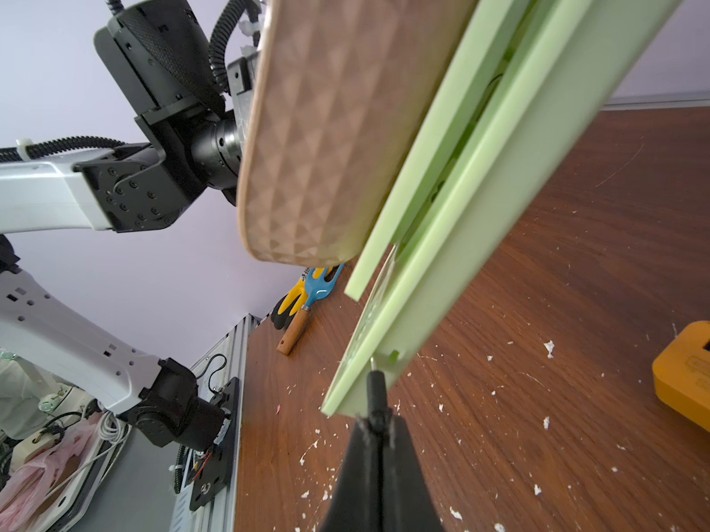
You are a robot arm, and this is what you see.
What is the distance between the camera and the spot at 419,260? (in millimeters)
approx. 84 mm
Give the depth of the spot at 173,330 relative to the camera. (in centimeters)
approx. 74.4 cm
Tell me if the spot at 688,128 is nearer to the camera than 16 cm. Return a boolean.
false
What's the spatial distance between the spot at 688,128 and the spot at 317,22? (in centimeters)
approx. 44.1 cm
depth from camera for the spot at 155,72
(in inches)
approx. 8.9 in
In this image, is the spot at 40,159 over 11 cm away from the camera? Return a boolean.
true
